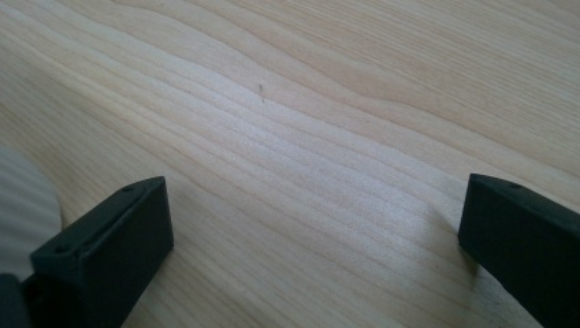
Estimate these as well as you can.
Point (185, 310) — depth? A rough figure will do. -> 119 mm
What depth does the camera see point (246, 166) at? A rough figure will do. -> 136 mm
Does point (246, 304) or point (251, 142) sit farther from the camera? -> Point (251, 142)
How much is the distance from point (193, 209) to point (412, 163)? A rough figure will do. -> 100 mm
